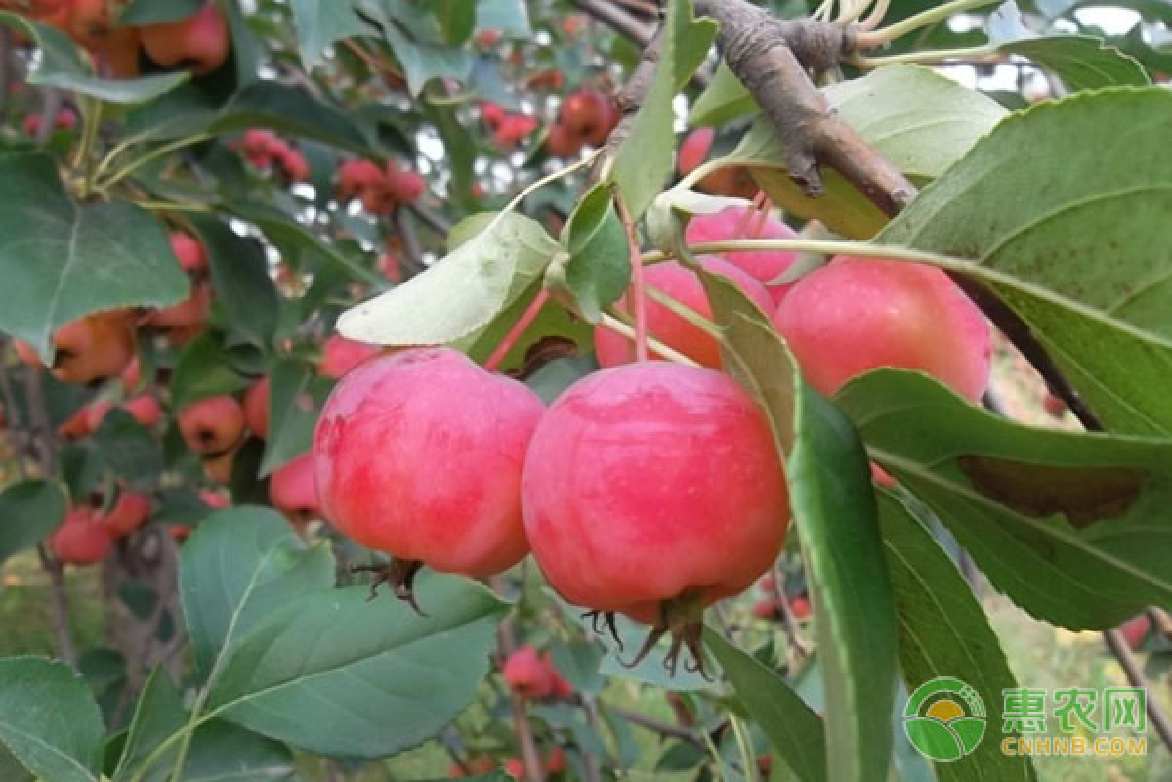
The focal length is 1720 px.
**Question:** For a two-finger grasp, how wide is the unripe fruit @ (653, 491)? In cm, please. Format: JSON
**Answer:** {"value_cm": 3.6}

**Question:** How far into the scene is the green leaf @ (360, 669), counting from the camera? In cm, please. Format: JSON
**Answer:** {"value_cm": 33.9}

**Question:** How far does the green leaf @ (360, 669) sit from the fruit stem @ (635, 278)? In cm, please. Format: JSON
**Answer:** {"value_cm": 12.0}

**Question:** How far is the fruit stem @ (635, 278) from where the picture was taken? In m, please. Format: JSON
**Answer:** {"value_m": 0.259}

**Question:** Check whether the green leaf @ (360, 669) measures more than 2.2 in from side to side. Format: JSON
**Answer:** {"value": false}

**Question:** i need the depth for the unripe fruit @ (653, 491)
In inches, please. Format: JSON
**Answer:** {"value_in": 9.2}

